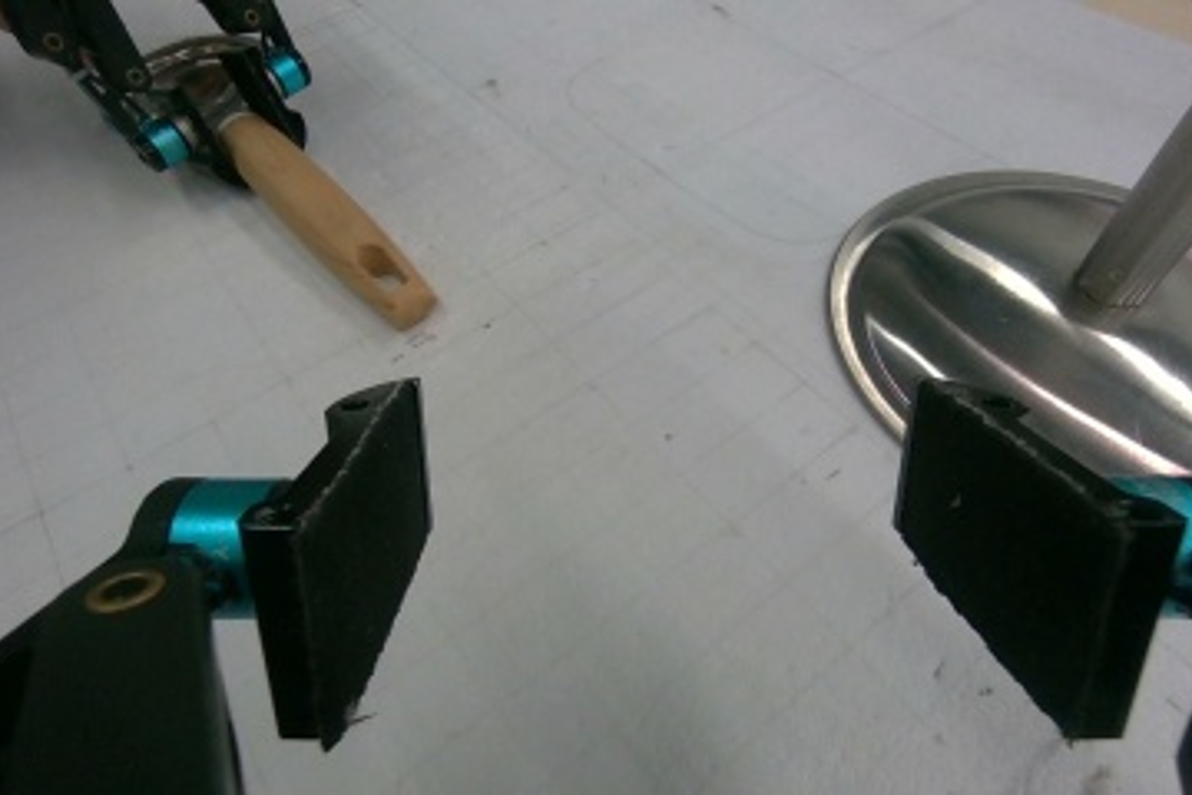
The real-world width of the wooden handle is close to 2.1 centimetres.
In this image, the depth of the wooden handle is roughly 23.6 centimetres.
